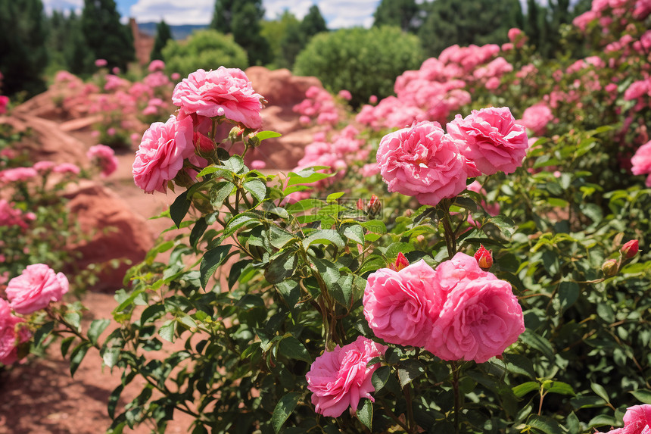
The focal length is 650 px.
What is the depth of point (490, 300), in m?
1.455
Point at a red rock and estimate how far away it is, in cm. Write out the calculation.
Pixel: (108, 232)
Opposite edges: (87, 182), (123, 286)
Size in pixels = √((123 − 87)² + (286 − 182)²) = 110 px
Real size ≈ 50.0 cm
Depth = focal length × real size / size in pixels = 650 × 50.0 / 110 = 295.5 cm
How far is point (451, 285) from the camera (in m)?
1.453
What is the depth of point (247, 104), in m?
1.564
